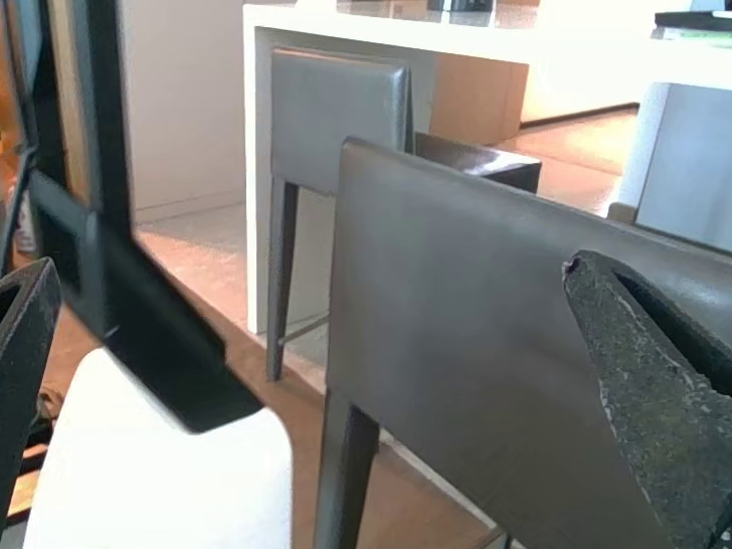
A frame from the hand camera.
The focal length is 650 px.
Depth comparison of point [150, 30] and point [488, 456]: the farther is point [150, 30].
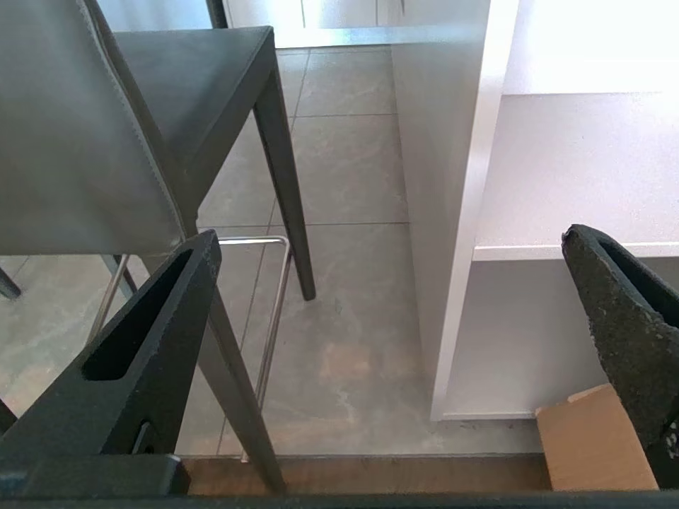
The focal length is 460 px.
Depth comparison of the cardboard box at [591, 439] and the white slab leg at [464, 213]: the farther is the cardboard box.
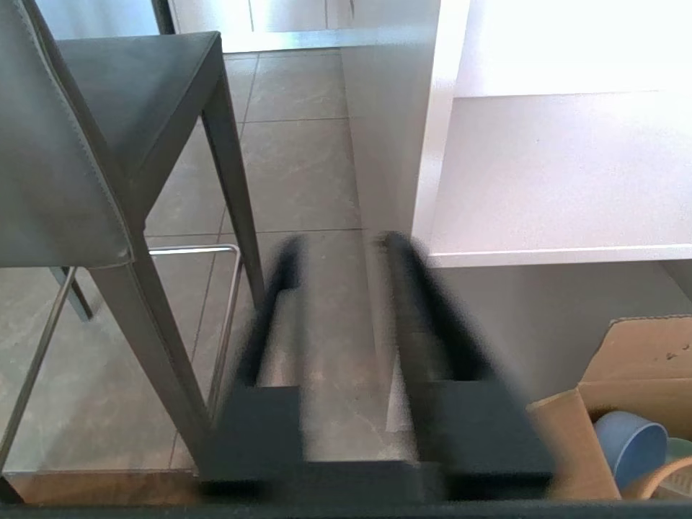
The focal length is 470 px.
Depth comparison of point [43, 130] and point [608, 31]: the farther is point [608, 31].
